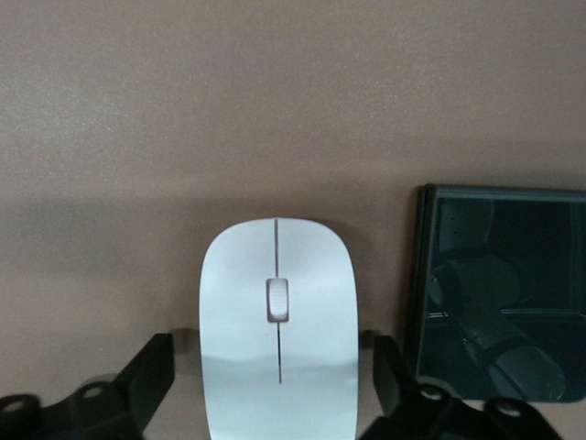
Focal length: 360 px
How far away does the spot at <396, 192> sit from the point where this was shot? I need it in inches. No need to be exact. 5 in.
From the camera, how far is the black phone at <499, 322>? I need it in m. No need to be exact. 0.13 m.
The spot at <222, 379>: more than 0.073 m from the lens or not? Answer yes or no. Yes.
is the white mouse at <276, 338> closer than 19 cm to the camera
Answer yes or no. Yes.
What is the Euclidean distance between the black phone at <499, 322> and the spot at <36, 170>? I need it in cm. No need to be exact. 18 cm.
